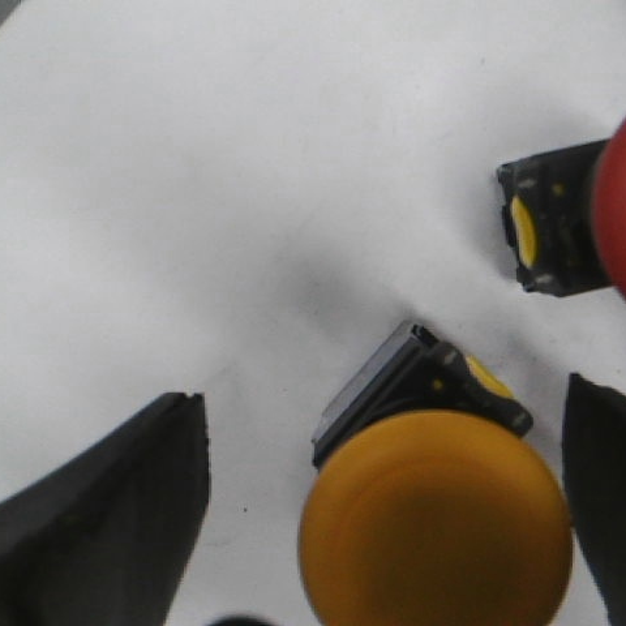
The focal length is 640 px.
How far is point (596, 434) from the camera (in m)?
0.104
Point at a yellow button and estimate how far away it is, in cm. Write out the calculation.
Position in the image: (436, 524)
Edges: (303, 518), (567, 518)
Size in pixels = 567 - 303 = 264 px
True size ≈ 3.7 cm
Distance = focal length · true size / size in pixels = 640 · 3.7 / 264 = 9.0 cm
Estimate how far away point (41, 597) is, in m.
0.063
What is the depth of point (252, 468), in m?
0.166
